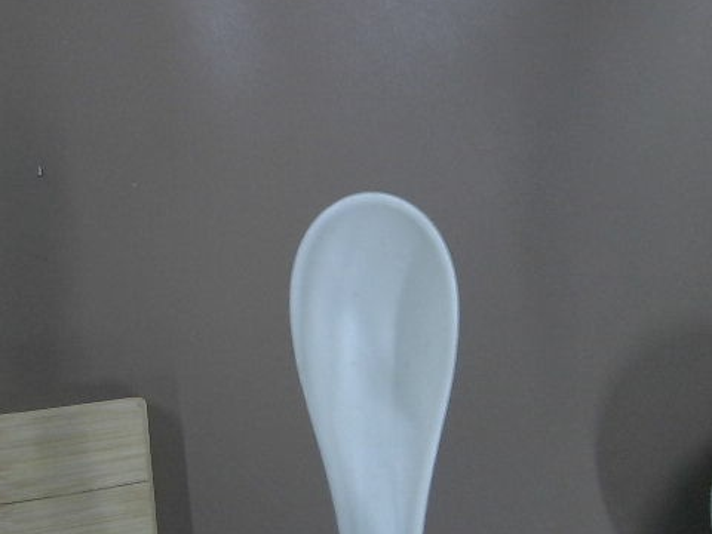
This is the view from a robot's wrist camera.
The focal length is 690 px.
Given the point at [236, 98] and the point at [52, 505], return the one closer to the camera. the point at [52, 505]
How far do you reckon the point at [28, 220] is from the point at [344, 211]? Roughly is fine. 7 inches
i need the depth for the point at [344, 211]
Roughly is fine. 7 inches
